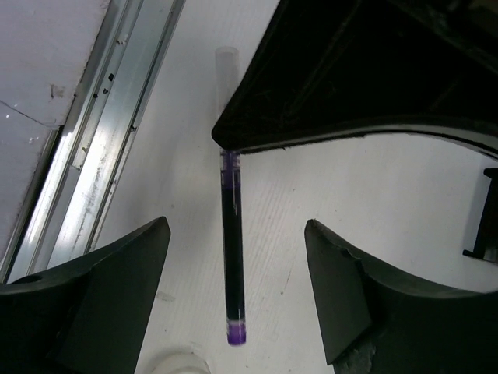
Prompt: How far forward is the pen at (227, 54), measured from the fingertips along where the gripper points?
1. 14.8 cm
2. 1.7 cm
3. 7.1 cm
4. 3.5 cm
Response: 1

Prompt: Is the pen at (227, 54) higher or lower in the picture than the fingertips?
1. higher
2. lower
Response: 1

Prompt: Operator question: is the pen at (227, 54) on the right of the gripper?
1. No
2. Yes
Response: 1

